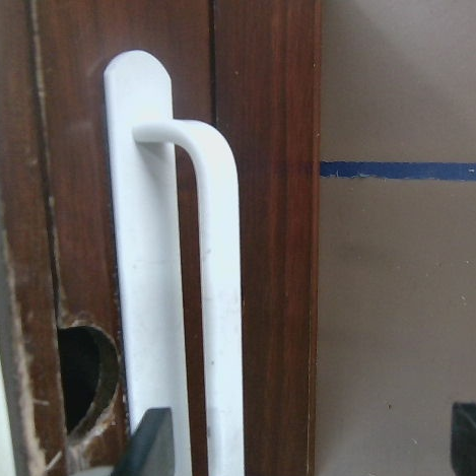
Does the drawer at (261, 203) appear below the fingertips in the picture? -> No.
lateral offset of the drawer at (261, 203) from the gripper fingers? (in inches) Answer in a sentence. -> To be in line with the drawer at (261, 203), the fingertips should slide 0.7 inches to the left.
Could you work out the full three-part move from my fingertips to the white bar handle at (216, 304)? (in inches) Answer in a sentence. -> For the tool tip to get to the white bar handle at (216, 304), move it 1.2 inches to the left, 1.6 inches up and 0.3 inches back.
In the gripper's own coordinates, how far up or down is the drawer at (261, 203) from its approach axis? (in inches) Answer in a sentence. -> The up/down offset of the drawer at (261, 203) from the tool axis, in the tool frame, is 2.8 inches up.
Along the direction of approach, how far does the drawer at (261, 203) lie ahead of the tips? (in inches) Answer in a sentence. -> The fingertips would draw even with the drawer at (261, 203) after a forward move of 3.1 inches.
